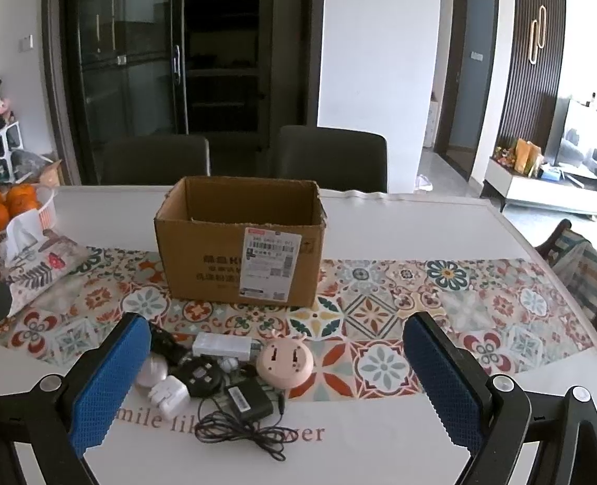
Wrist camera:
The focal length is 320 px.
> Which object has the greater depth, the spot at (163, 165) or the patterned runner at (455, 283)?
spot at (163, 165)
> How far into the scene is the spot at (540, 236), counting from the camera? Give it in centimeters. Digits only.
208.3
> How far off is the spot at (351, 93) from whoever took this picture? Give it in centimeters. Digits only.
148.6
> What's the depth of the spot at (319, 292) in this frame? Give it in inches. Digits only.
21.4
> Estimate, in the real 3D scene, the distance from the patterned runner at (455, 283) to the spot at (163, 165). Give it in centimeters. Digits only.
81.6
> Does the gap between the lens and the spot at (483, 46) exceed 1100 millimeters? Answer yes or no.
Yes.
